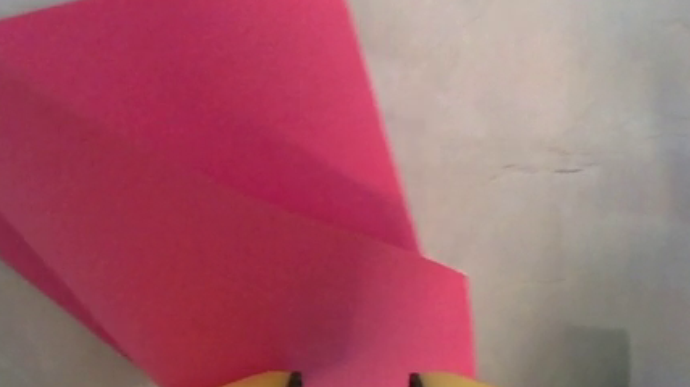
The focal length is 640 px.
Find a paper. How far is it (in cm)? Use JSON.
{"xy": [171, 134], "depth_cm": 9.5}
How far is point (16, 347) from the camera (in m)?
0.089
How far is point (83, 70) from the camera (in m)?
0.088
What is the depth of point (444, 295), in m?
0.128
